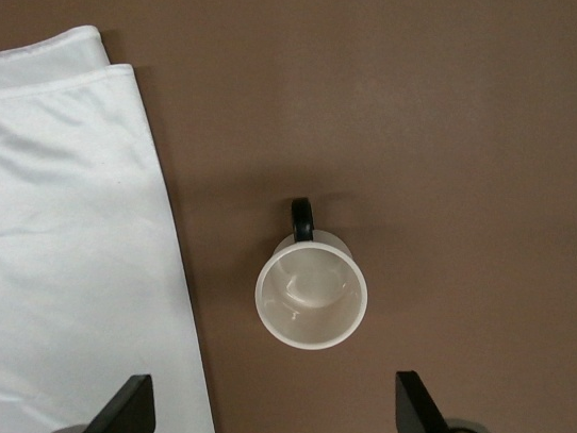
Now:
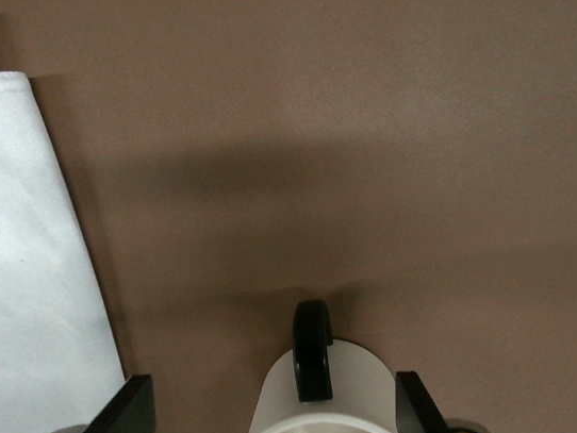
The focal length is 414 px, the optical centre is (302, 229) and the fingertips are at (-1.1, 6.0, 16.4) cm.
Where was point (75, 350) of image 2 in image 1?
[150, 239]
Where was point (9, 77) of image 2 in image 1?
[122, 67]
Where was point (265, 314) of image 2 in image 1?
[272, 214]
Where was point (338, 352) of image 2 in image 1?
[317, 233]
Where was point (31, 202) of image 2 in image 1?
[130, 143]
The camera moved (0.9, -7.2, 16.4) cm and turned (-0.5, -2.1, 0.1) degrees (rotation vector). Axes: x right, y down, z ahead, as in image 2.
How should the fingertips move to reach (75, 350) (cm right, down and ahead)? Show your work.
In image 1: (150, 239)
Lens distortion: small
Corrected for the turn = (150, 239) rotated by (0.5, 2.1, -0.1) degrees = (167, 236)
Parallax in y = 236 - 350 = -114 px
Pixels from centre = 236 - 229 = 7 px
Depth = (focal length * move down - pixels from centre * move ahead) / parallax = (414 * (-7.2) - 7 * 16.4) / (-114) = (-2980.8 - 114.8) / (-114) = -3095.6 / (-114) = 27.2 cm
Right of the camera: about -15.2 cm
Down from the camera: about 8.1 cm
From the fingertips = (right, down, depth) - fingertips = (-15.2, 8.1, 27.2) - (-1.1, 6.0, 16.4) = (-14.1, 2.1, 10.8) cm
Would the fingertips close on that exact spot? no
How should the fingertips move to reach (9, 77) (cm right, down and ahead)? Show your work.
In image 1: (122, 67)
Lens distortion: small
Corrected for the turn = (122, 67) rotated by (0.5, 2.1, -0.1) degrees = (139, 66)
Parallax in x = 139 - 9 = 130 px
Pixels from centre = 139 - 302 = -163 px
Depth = (focal length * move right - pixels from centre * move ahead) / parallax = (414 * 0.9 - (-163) * 16.4) / 130 = (372.6 - (-2673.2)) / 130 = 3045.8 / 130 = 23.4 cm
Right of the camera: about -16.8 cm
Down from the camera: about -8.7 cm
From the fingertips = (right, down, depth) - fingertips = (-16.8, -8.7, 23.4) - (-1.1, 6.0, 16.4) = (-15.7, -14.7, 7.0) cm
Would the fingertips close on that exact spot? no
